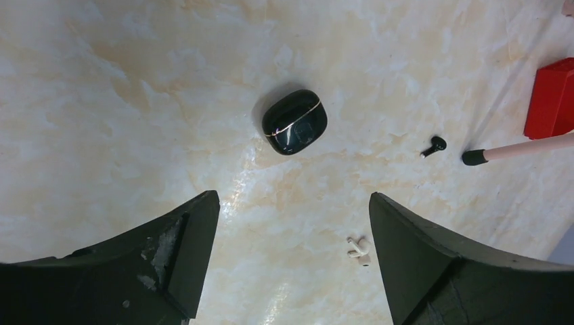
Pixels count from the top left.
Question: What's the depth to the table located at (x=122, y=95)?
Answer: About 7.6 inches

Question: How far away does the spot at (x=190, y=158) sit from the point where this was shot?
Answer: About 9.0 inches

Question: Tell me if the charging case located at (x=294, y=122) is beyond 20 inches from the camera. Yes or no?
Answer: No

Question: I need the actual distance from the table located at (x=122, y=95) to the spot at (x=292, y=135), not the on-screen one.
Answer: About 4.8 inches

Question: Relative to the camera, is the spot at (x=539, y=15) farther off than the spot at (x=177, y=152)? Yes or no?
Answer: Yes

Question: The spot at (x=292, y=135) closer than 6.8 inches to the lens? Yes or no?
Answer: No

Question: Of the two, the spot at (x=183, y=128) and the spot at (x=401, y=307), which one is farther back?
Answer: The spot at (x=183, y=128)

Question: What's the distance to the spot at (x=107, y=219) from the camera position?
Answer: About 8.6 inches

